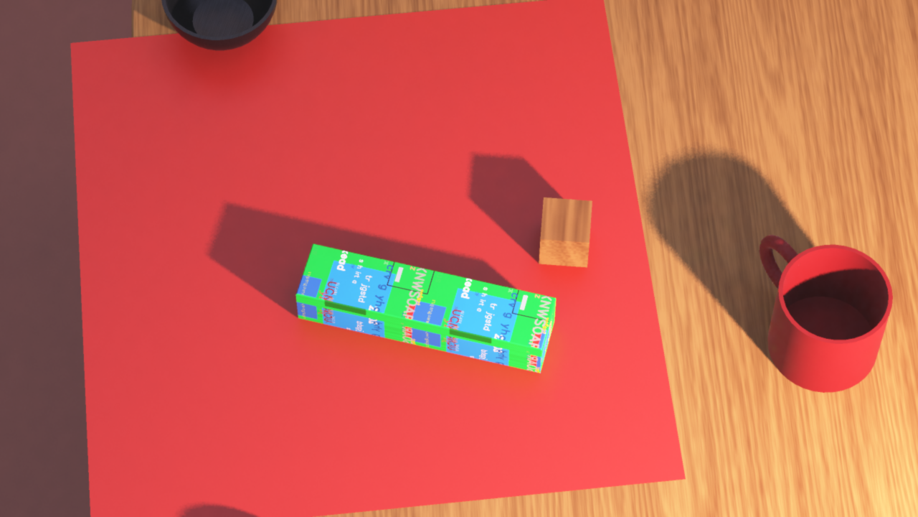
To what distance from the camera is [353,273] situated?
188.6 centimetres

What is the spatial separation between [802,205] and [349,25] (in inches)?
15.25

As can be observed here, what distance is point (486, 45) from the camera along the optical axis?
203.3 centimetres

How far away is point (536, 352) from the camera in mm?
1859

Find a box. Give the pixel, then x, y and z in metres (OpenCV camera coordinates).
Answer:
(426, 307), at (-0.024, 0.036, 1.872)

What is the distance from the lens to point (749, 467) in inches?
72.77

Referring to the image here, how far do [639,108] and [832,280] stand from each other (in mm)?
219

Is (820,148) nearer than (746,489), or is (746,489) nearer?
(746,489)

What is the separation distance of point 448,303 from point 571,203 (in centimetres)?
12.5

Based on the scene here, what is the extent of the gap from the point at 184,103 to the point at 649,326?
1.335ft

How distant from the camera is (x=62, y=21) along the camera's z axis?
2.988 meters

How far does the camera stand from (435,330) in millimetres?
1870

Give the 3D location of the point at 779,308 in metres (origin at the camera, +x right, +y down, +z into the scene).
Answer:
(0.229, 0.036, 1.835)

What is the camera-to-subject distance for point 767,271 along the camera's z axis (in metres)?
1.903

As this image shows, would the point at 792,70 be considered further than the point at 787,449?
Yes

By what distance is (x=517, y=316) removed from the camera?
6.129 feet

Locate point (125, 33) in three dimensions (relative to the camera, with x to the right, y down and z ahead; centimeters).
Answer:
(-38.6, -26.1, 298.0)
